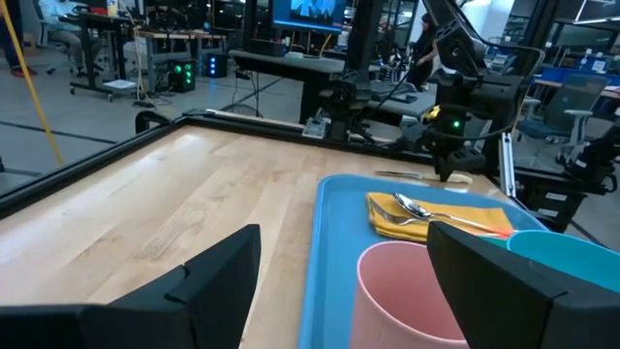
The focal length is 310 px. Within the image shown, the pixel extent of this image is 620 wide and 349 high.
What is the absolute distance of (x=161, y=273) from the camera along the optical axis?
1.012 feet

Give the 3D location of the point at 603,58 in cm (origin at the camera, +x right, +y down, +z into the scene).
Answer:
(332.0, -135.8, 355.3)

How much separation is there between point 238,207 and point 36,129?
3.294 meters

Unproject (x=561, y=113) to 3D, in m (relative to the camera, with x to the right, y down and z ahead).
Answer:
(2.740, -0.700, 3.415)

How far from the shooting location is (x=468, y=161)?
569mm

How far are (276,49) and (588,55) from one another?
13.756 ft

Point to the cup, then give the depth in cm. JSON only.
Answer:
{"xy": [407, 291], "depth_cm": 22.5}

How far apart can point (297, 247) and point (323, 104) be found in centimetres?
46.3

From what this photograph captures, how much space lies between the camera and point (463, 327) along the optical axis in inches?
3.40

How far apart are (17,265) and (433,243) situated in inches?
14.73

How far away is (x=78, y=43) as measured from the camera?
12.720 ft

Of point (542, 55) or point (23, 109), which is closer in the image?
point (542, 55)

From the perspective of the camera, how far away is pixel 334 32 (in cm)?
131.3

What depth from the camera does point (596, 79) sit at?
3.381 metres

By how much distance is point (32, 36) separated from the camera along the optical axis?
390.0 cm

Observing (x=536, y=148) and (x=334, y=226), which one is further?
(x=536, y=148)

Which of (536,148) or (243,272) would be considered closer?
(243,272)

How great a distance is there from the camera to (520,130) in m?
3.498
